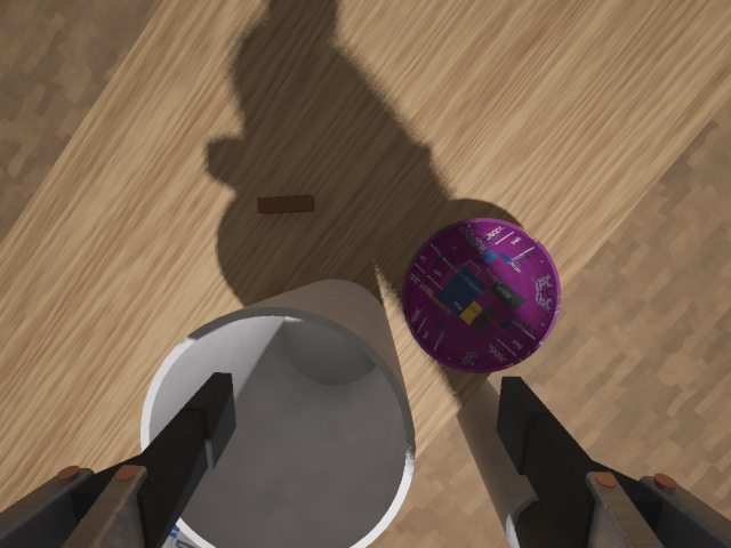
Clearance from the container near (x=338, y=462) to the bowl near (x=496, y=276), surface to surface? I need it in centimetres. 1.6 cm
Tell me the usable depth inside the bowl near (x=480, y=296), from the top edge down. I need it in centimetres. 4.7 cm
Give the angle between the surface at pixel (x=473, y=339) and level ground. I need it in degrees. 45°
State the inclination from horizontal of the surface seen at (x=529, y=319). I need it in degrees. 51°
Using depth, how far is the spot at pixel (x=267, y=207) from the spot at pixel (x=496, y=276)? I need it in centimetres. 24.7 cm
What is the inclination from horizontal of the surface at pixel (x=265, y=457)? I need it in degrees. 88°
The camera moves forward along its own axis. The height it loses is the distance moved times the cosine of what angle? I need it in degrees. 6°
